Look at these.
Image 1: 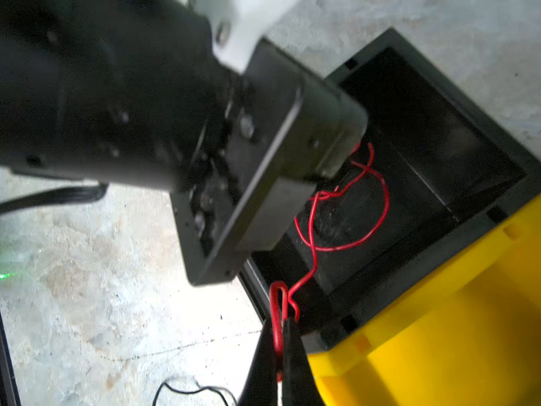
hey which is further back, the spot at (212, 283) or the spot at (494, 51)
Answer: spot at (494, 51)
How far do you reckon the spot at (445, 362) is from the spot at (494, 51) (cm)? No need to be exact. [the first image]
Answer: 25
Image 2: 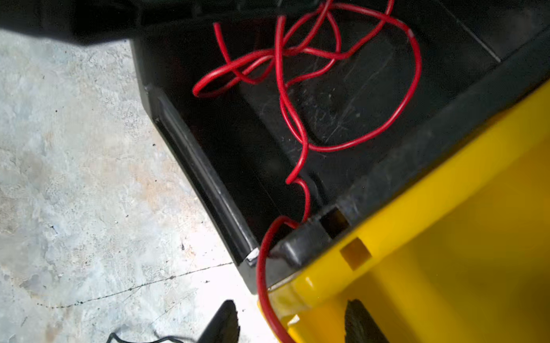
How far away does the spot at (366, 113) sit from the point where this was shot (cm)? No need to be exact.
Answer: 15
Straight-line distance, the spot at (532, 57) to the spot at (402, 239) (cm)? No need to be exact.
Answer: 6
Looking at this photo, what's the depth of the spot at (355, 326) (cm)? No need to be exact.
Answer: 8
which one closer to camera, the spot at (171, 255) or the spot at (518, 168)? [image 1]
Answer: spot at (518, 168)
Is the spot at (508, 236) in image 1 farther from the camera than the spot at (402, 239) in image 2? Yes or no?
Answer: yes
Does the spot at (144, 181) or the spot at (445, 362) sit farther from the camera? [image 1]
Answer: spot at (445, 362)
